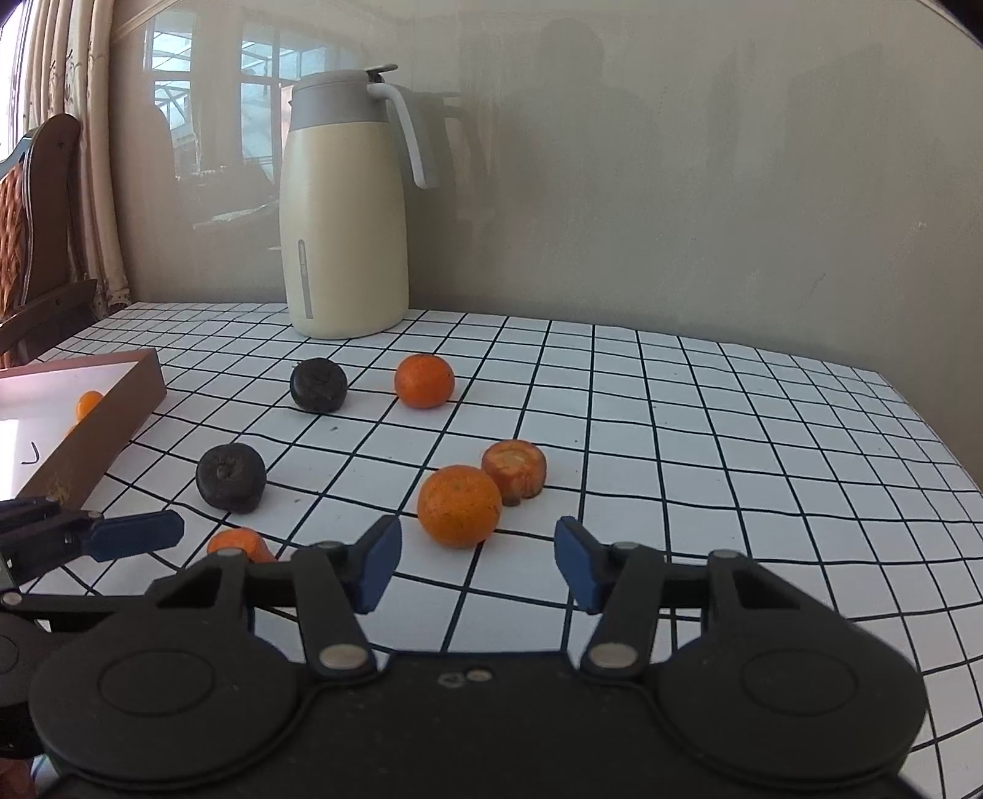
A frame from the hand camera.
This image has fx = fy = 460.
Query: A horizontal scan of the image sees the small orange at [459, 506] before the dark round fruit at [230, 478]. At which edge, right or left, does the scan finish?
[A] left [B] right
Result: [A]
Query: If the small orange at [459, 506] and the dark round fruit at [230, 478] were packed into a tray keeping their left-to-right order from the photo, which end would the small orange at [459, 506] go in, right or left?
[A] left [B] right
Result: [B]
